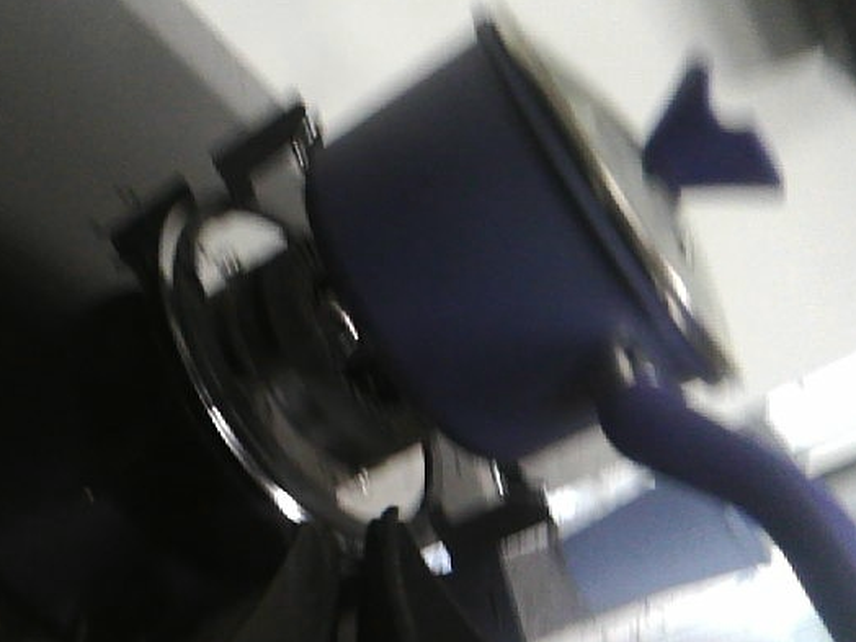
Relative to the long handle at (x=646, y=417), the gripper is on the left.
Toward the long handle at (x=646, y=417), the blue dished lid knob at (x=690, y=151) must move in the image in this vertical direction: down.
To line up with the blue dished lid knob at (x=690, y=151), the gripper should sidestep right.
